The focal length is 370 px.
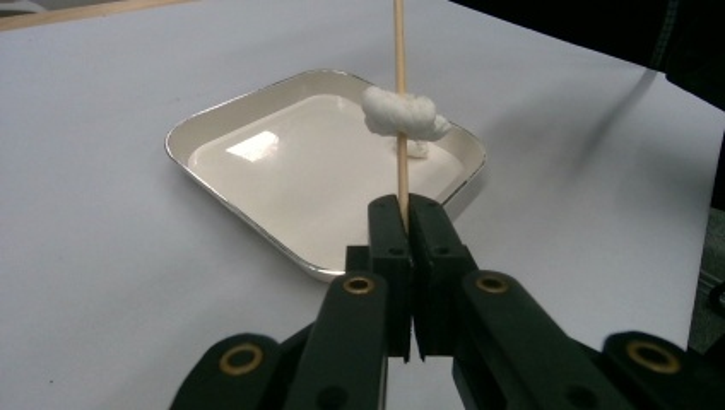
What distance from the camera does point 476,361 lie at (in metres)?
0.067

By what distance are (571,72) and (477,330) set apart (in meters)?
0.415

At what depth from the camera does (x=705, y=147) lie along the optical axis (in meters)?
0.305

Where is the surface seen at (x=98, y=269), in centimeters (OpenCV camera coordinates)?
(-11.8, 2.8, 16.4)

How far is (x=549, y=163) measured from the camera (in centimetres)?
26.5

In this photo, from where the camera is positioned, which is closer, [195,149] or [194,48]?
[195,149]

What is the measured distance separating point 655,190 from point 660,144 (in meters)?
0.074

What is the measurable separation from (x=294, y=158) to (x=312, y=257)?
78 mm

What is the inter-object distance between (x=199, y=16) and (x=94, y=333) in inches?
13.72

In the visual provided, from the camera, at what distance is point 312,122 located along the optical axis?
0.864ft

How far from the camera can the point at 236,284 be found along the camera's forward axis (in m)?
0.167

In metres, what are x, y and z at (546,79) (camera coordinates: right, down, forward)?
(0.184, -0.126, 0.370)

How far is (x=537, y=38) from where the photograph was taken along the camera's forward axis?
45.6cm

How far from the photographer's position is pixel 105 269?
16.4cm

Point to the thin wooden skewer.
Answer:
(400, 62)

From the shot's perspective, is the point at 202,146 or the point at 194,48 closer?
the point at 202,146

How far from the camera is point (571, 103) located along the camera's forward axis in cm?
33.9

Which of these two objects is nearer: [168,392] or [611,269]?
[168,392]
